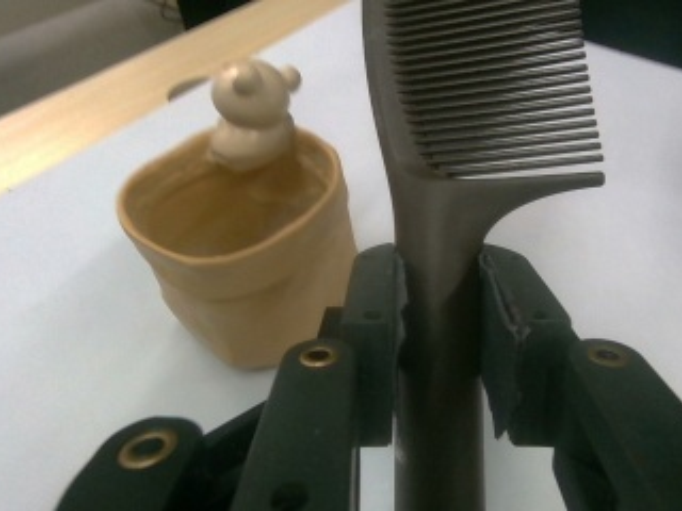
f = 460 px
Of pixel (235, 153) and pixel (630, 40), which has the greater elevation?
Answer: pixel (235, 153)
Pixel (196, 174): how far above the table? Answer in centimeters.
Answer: 6.6
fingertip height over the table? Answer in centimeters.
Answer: 9.7
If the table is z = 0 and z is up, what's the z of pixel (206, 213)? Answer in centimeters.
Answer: 4.7
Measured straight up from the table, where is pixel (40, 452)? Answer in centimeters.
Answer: 0.0
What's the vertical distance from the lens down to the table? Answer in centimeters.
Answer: 18.9
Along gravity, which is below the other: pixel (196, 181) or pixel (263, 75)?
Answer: pixel (196, 181)
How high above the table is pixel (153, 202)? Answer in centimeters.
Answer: 6.6
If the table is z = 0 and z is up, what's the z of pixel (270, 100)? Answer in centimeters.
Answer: 9.3
